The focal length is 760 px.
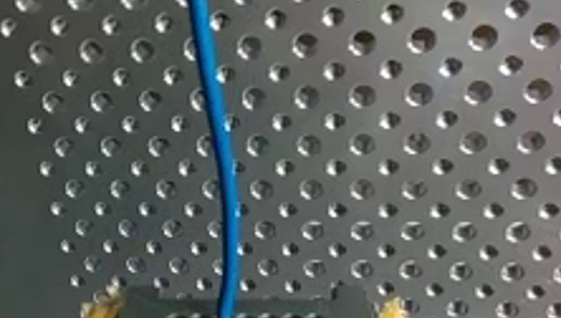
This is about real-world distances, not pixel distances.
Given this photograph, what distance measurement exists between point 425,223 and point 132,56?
0.133 m

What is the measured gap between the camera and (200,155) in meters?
0.304

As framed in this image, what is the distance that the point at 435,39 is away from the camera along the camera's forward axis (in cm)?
27.2

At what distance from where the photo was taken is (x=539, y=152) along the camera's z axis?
0.289m

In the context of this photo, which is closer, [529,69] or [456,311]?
[529,69]

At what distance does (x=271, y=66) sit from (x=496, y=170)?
0.094 meters

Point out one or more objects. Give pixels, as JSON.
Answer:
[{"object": "blue cable", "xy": [216, 132]}]

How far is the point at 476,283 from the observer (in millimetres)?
321

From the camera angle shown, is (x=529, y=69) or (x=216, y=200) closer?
(x=529, y=69)

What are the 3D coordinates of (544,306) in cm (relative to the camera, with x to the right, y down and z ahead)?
(11.0, 6.2, 32.3)

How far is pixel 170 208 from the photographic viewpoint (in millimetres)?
318

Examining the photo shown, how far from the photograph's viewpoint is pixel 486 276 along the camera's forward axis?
0.319 m

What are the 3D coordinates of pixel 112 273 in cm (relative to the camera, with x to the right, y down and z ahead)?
(-7.6, 5.2, 33.9)

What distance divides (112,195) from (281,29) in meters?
0.103

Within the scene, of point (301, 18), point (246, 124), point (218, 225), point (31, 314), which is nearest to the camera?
point (301, 18)

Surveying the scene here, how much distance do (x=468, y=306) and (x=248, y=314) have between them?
0.228 metres

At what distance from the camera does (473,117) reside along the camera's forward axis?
0.285m

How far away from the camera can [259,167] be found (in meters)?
0.304
